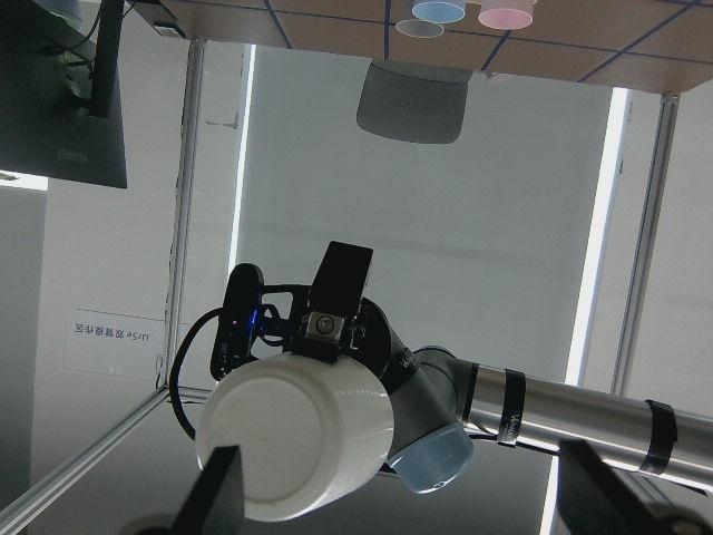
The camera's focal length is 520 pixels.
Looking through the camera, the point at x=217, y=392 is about 20.6cm away.
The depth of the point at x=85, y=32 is 117.4cm.
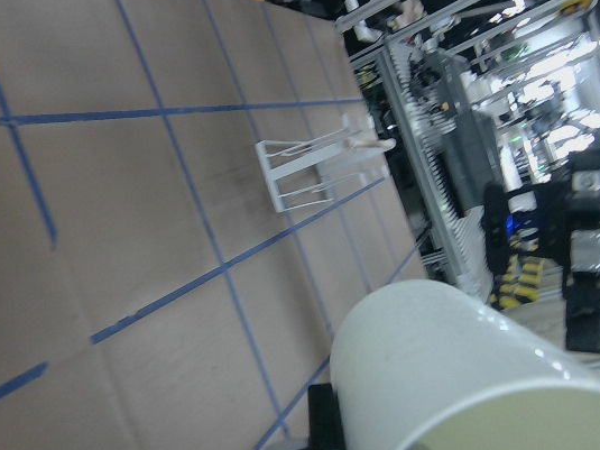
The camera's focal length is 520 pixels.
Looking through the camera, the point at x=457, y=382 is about 9.9cm away.
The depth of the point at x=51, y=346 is 49.0cm.
